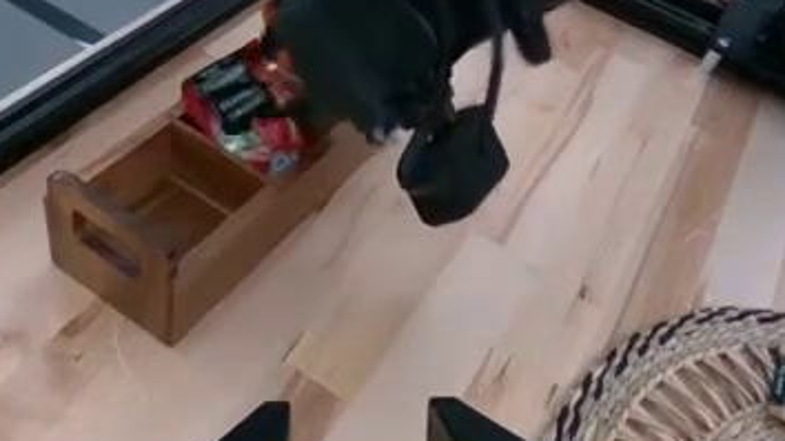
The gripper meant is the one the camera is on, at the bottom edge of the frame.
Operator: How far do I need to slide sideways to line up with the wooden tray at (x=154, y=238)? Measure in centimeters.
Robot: 7.1cm left
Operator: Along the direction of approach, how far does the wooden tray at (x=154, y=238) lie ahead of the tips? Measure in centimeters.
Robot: 19.2cm
